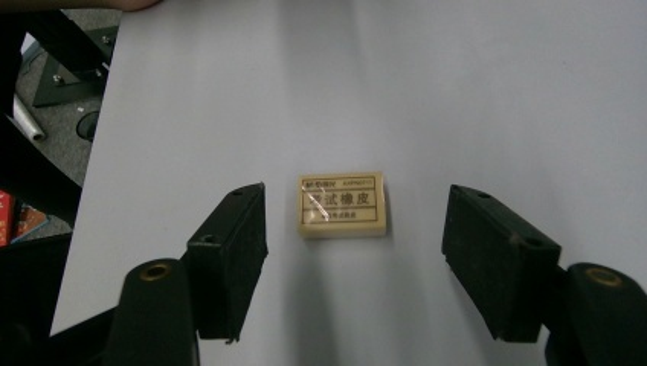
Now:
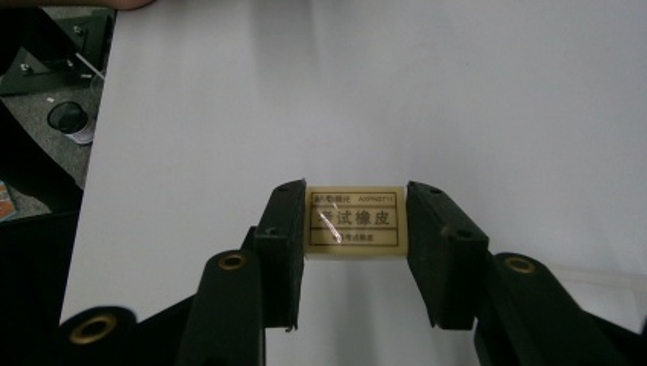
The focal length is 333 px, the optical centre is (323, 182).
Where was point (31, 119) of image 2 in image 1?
[62, 129]
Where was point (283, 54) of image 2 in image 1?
[317, 57]
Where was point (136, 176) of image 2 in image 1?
[135, 217]
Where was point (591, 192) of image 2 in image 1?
out of view
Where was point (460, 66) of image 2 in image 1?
[551, 67]
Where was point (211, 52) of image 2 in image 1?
[229, 58]
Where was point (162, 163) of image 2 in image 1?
[167, 201]
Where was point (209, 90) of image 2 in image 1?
[227, 106]
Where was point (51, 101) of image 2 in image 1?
[81, 111]
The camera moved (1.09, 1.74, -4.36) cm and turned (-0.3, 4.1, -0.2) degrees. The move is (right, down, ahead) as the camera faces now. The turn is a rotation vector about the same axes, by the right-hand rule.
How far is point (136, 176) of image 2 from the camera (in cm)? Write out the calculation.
Same point in image 1: (135, 217)
Lens distortion: small
Corrected for the turn = (135, 217) rotated by (0.3, -4.1, 0.2) degrees = (102, 216)
Shift in y = 216 - 176 = 40 px
Pixels from centre = 216 - 182 = 34 px
Depth = (focal length * move down - pixels from centre * move ahead) / shift = (333 * 1.74 - 34 * (-4.36)) / 40 = (579.42 - (-148.24)) / 40 = 727.66 / 40 = 18.2 cm
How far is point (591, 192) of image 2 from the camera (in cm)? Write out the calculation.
Same point in image 1: out of view, so can't triangulate
Estimated depth ~ 16.8 cm
